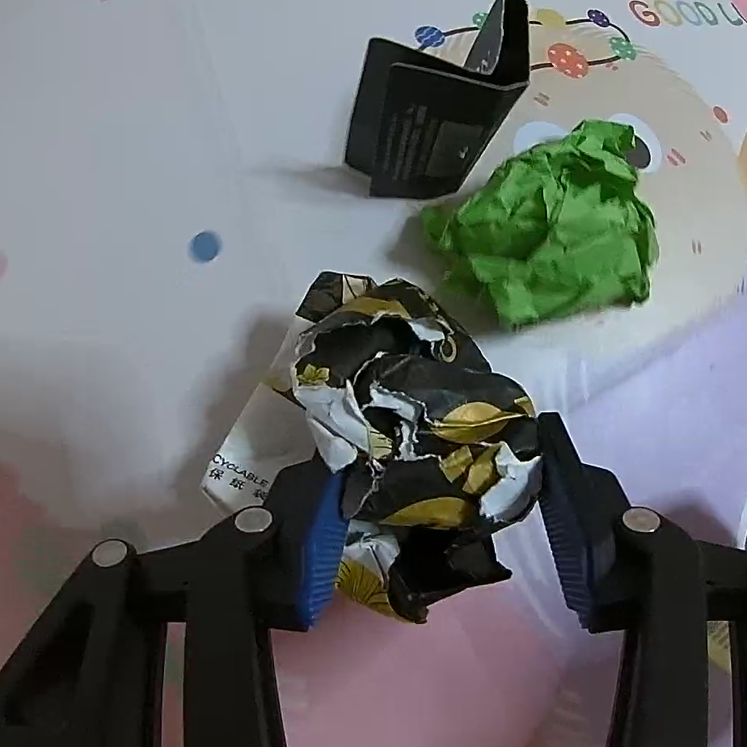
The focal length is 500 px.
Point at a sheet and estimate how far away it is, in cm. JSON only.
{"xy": [60, 113], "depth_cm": 14.2}
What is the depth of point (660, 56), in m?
0.20
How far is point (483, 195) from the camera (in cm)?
13.1
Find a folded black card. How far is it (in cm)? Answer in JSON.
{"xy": [432, 113], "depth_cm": 12.2}
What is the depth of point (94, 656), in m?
0.04
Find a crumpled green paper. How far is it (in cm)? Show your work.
Position in the image: (547, 229)
Edges: (525, 150), (557, 319)
Apparent span = sqrt((557 - 525)^2 + (319 - 150)^2) = 172 px
Real span ≈ 4.7 cm
Distance from the camera = focal length * real span / apparent span = 500 * 4.7 / 172 = 13.7 cm
